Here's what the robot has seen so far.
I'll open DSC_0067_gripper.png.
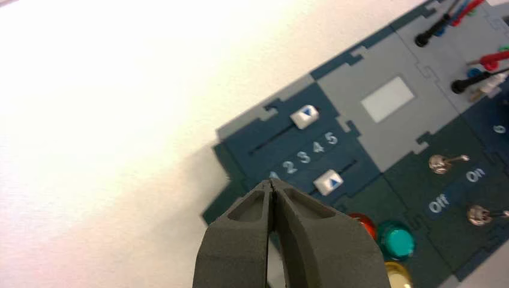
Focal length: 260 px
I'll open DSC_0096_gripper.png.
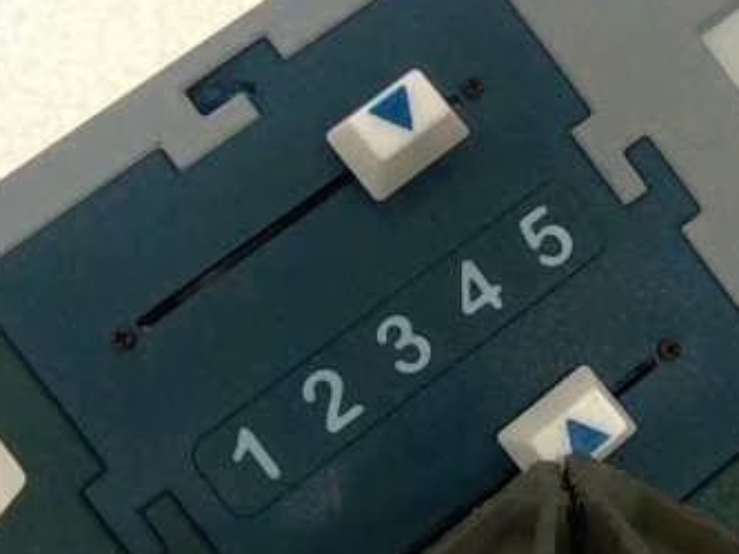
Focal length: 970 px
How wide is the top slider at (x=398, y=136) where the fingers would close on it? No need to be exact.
A gripper closing on the top slider at (x=398, y=136) needs an opening of about 2cm.

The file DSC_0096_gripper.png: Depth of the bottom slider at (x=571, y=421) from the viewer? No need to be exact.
Looking through the camera, the bottom slider at (x=571, y=421) is about 16cm away.

